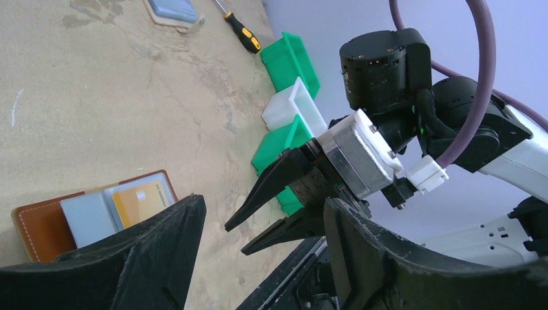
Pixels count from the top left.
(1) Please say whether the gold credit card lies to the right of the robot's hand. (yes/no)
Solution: no
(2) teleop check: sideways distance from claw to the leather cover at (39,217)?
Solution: left by 16.8 centimeters
